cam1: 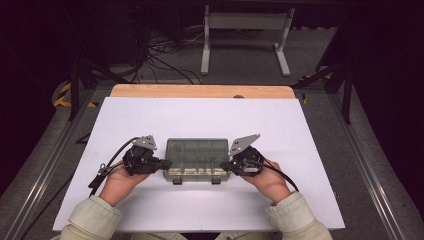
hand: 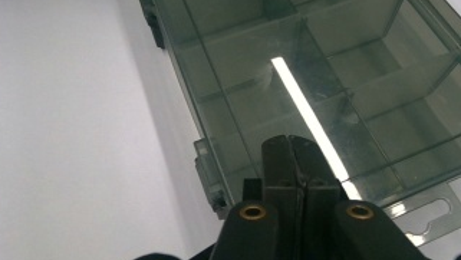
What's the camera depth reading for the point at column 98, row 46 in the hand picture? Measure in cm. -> 21.3 cm
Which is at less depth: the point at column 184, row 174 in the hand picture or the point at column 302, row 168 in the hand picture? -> The point at column 302, row 168 in the hand picture
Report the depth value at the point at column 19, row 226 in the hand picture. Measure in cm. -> 16.3 cm
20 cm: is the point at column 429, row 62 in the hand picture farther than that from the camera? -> No
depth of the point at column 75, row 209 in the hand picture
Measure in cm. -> 16.4 cm
